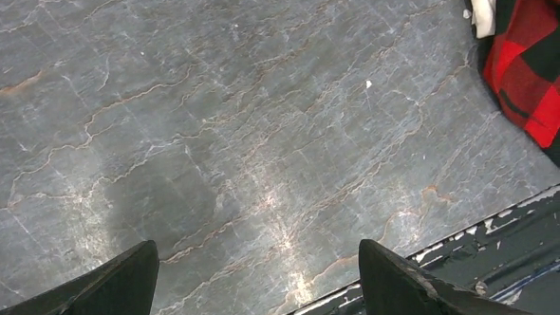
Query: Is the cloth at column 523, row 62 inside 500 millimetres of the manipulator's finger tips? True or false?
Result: true
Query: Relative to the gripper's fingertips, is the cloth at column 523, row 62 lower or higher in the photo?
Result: higher
